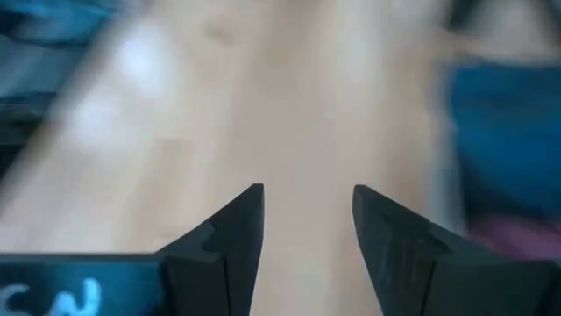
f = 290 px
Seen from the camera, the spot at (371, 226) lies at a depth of 3.5in.
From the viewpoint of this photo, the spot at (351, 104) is 14.9in away.
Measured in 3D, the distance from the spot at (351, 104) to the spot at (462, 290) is 13.7in.
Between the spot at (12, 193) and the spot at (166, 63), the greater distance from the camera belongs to the spot at (166, 63).
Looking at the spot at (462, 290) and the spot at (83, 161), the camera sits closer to the spot at (462, 290).
